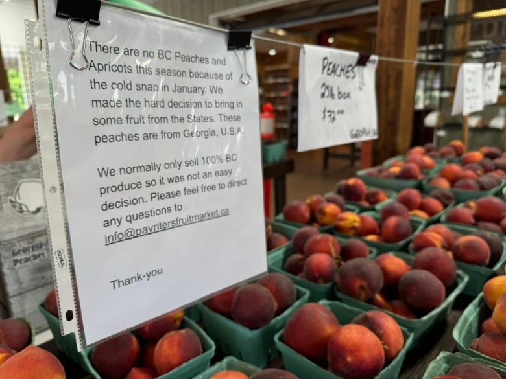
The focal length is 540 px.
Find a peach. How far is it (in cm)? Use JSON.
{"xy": [311, 331], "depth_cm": 66.6}
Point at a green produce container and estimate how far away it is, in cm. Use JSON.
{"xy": [426, 319], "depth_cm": 71.4}
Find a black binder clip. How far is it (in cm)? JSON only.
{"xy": [242, 45], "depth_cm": 63.5}
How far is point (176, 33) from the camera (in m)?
0.576
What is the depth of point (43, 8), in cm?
49.3
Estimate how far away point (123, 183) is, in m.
0.545
